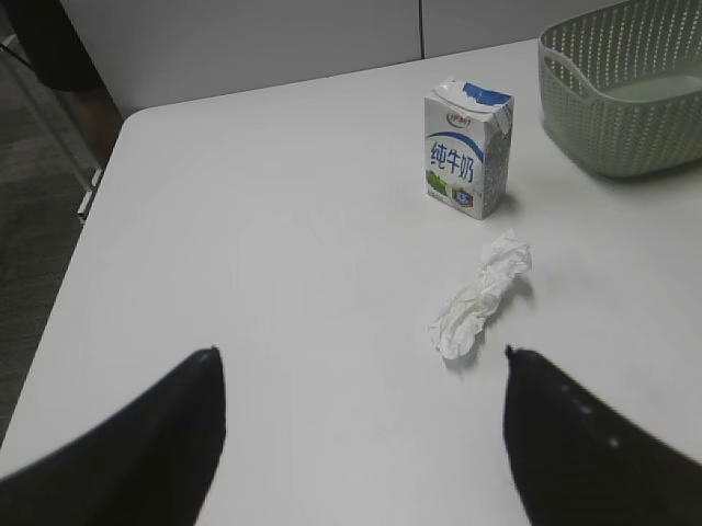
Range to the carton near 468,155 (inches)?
~16.8in
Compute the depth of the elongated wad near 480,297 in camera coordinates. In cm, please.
~38.8cm
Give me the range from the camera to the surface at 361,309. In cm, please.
~42.0cm
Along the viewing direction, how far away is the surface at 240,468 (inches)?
~13.7in
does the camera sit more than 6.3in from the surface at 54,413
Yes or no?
Yes
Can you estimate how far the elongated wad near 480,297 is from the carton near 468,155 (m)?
~0.116m
